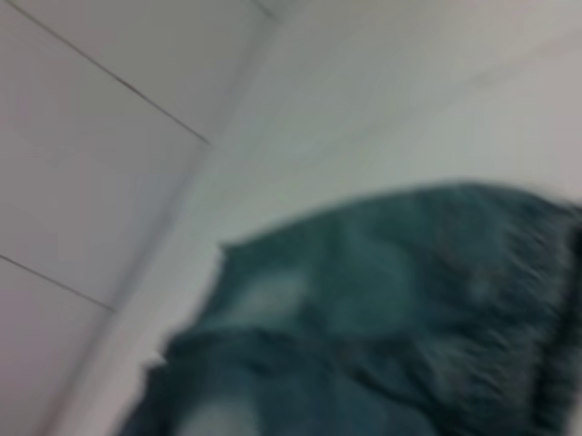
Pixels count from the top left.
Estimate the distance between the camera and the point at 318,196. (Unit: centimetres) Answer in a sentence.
I'd say 63.9 centimetres.
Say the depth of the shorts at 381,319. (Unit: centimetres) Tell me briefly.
Estimated at 42.1 centimetres.
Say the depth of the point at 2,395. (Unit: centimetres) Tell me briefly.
About 86.7 centimetres from the camera.
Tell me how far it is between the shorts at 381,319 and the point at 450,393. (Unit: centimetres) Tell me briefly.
9.2 centimetres or so.
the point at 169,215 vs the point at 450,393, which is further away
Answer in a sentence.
That's the point at 169,215.
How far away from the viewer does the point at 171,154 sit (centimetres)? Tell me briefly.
Maybe 108.2 centimetres.
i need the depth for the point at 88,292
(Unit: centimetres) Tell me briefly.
96.3 centimetres.
